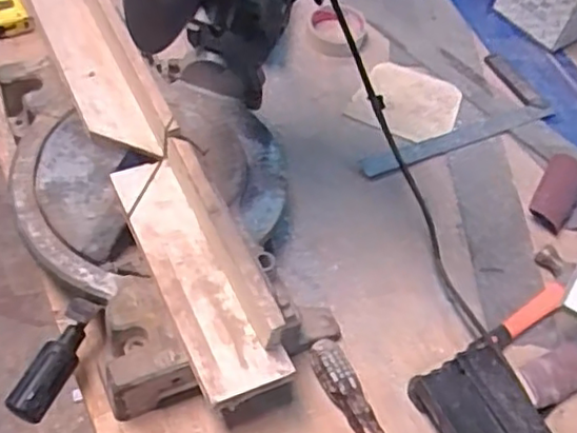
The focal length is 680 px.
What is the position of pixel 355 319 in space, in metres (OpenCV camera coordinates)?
(0.072, 0.114, 0.752)

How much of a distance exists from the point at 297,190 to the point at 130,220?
241 millimetres

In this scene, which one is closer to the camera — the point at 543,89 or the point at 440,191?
the point at 440,191

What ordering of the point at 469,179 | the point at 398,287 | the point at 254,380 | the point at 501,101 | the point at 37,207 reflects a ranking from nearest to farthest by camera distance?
the point at 254,380 < the point at 37,207 < the point at 398,287 < the point at 469,179 < the point at 501,101

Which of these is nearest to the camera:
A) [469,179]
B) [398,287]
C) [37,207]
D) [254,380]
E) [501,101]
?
[254,380]

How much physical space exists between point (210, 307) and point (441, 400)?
23.9cm

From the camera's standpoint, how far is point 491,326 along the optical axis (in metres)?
0.776

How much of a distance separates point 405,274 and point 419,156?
0.582ft

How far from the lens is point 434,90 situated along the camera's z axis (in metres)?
0.969

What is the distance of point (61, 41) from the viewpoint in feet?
2.617

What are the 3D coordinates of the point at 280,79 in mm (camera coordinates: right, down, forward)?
(-14, -184, 941)

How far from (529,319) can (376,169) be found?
24.8cm

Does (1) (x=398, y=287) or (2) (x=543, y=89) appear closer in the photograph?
(1) (x=398, y=287)

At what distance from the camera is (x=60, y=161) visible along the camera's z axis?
0.720 m

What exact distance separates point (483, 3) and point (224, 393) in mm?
776

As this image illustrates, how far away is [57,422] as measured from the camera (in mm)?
1391

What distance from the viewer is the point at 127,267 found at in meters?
0.661

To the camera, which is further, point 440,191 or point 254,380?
point 440,191

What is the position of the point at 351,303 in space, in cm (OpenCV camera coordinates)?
(6.8, 9.8, 76.3)

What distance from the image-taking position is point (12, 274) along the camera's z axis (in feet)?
5.020

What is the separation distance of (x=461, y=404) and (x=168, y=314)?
293mm

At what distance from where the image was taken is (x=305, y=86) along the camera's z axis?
944 millimetres

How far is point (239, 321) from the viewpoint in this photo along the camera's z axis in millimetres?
624
